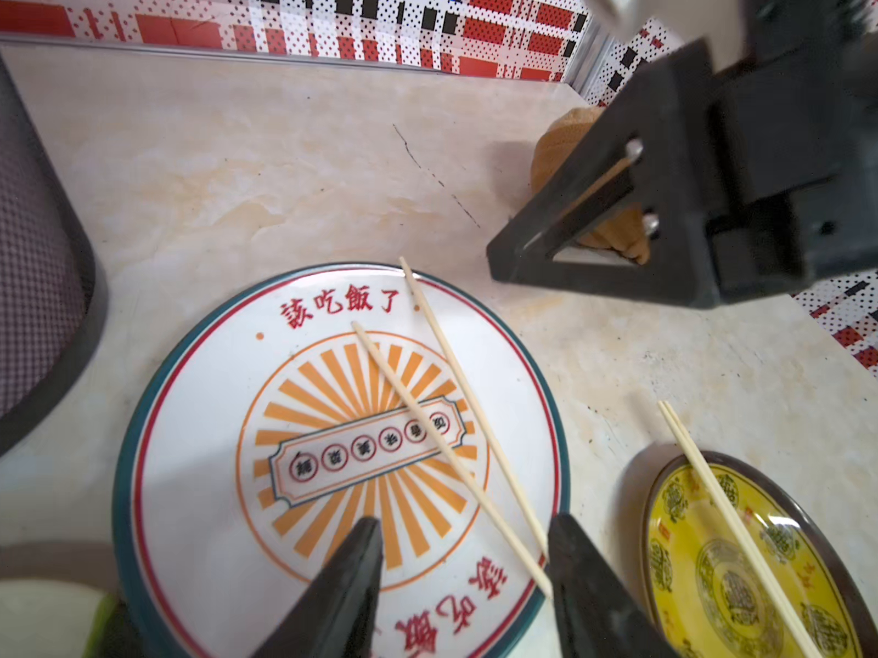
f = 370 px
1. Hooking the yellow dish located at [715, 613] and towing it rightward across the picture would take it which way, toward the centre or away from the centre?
Away from the centre
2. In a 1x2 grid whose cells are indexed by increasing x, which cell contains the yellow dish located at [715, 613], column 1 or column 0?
Column 1
